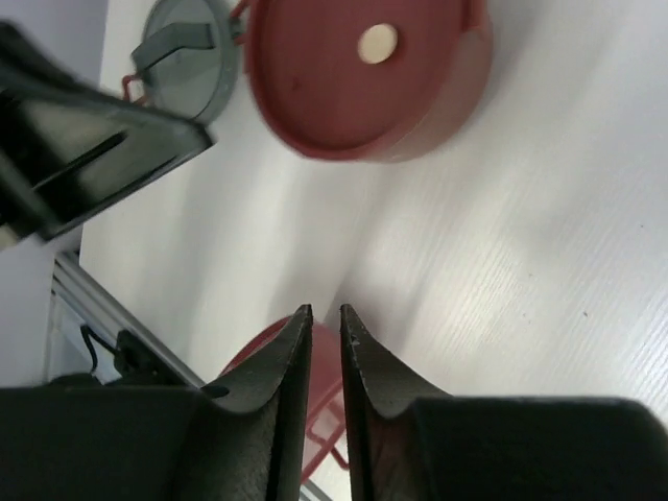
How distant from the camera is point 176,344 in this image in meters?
0.53

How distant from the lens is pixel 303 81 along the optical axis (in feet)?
0.87

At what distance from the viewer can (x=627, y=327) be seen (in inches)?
10.31

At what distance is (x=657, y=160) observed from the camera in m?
0.24

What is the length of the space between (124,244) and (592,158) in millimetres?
547

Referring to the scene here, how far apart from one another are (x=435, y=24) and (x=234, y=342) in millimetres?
376

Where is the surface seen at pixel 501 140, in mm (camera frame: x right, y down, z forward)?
(118, -80, 287)

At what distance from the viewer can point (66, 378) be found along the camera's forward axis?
1.528 ft

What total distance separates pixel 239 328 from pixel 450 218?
0.877ft

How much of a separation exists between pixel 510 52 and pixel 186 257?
394 millimetres

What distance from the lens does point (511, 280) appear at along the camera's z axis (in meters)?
0.30

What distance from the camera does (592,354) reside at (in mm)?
275

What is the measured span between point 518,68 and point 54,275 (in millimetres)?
744

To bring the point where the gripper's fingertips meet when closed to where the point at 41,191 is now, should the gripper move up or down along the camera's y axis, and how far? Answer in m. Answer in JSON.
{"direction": "up", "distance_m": 0.049}

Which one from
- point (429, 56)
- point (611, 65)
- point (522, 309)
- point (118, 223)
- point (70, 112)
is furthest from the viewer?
point (118, 223)

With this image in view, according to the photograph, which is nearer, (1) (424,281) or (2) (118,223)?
(1) (424,281)

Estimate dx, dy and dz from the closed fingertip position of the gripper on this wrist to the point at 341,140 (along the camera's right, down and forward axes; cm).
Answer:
(0.9, -9.0, 10.4)

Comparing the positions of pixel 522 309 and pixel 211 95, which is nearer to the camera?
pixel 522 309

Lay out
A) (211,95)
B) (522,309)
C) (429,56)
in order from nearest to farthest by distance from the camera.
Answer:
(429,56) → (522,309) → (211,95)

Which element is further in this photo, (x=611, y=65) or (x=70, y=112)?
(x=611, y=65)

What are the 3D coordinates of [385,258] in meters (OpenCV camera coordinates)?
(0.044, 0.004, 0.349)

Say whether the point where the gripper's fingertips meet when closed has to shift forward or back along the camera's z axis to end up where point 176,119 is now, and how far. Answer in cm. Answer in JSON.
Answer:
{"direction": "forward", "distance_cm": 3.3}

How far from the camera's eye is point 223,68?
1.307 ft

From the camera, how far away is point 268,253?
419 millimetres

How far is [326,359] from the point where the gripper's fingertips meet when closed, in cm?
17.4

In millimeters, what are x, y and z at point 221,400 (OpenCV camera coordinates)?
(-19, 24, 67)

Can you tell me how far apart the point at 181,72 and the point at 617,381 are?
47.2 cm
